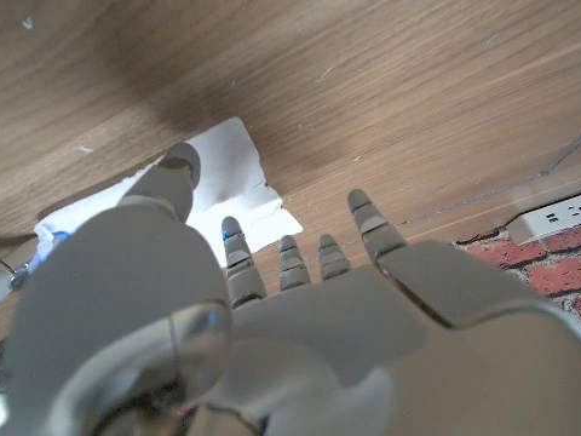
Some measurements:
Depth of the spot at pixel x=567, y=189 from the viewer? A rough figure will do.

~50 cm

which of the spot at pixel x=541, y=147 and the spot at pixel x=412, y=29 does the camera see from farther away

the spot at pixel x=541, y=147

Can you tell me which is farther away, the spot at pixel x=379, y=205 or the spot at pixel x=96, y=207?

the spot at pixel x=379, y=205

how far apart the spot at pixel x=400, y=198 and the spot at pixel x=567, y=189
A rough figure will do.

~37 cm

For the spot at pixel x=400, y=198 and the spot at pixel x=408, y=61, whose distance to the camera is larger?

the spot at pixel x=400, y=198

Tell me how far it is between the spot at pixel x=379, y=205 and the spot at pixel x=541, y=147. A rough figure will do.

~17 cm

